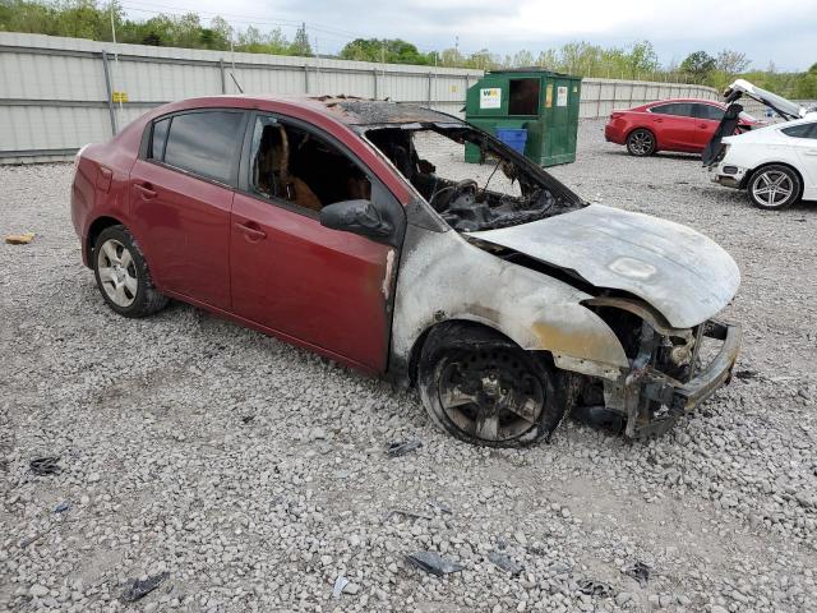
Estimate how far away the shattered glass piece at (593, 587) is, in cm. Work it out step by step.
Opposite edges: (578, 584), (613, 591)
True size ≈ 13.2 cm
Size in the image = √((613 − 578)² + (591 − 584)²) = 36 px
Focal length ≈ 630 px
Depth = focal length × true size ÷ size in the image = 630 × 13.2 ÷ 36 = 231.0 cm
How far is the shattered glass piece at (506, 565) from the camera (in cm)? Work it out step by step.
Opposite edges: (488, 552), (521, 572)
True size ≈ 14.9 cm
Size in the image = √((521 − 488)² + (572 − 552)²) = 39 px
Depth = focal length × true size ÷ size in the image = 630 × 14.9 ÷ 39 = 240.7 cm
